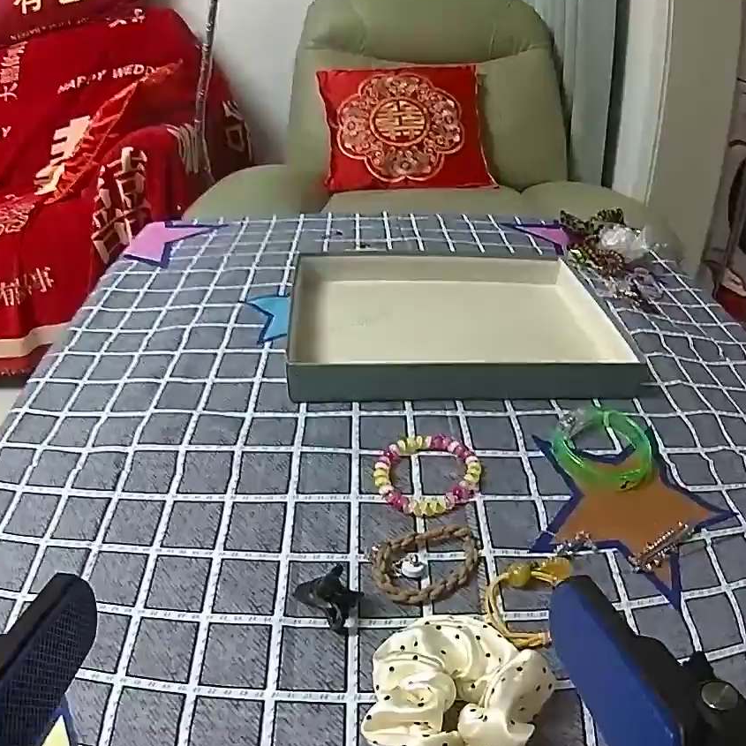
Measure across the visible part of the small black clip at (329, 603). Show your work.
Actual span ≈ 3.0 cm
Edge pixels: (317, 579), (343, 630)
Span in the image = √((343 - 317)² + (630 - 579)²) = 57 px
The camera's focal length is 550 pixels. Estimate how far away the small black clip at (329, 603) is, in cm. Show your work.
Distance from the camera = focal length × actual span / span in the image = 550 × 3.0 / 57 = 28.9 cm
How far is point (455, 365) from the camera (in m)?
0.387
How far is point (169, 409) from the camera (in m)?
0.411
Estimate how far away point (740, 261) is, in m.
1.537
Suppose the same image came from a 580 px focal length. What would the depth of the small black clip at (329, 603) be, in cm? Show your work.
Distance from the camera = focal length × actual span / span in the image = 580 × 3.0 / 57 = 30.5 cm
